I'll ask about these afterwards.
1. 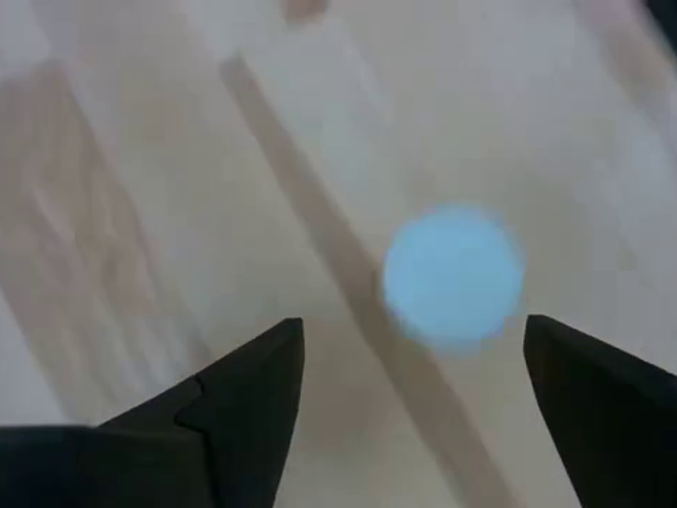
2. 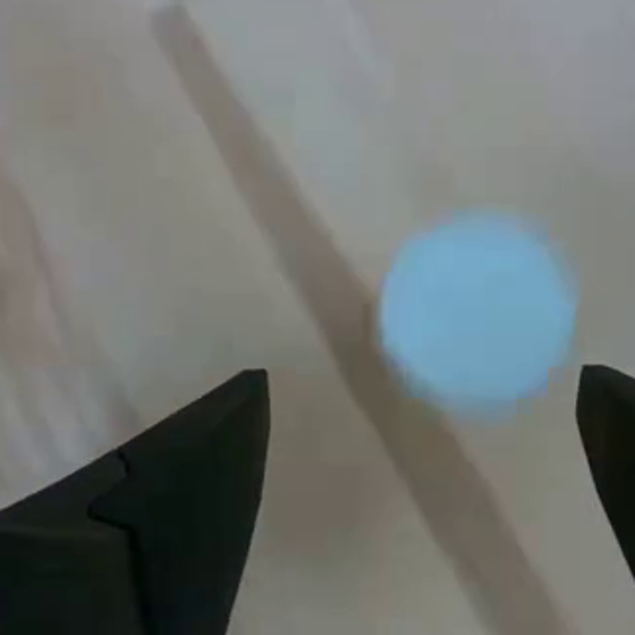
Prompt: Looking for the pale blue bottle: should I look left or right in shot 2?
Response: right

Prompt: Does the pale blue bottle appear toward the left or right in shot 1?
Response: right

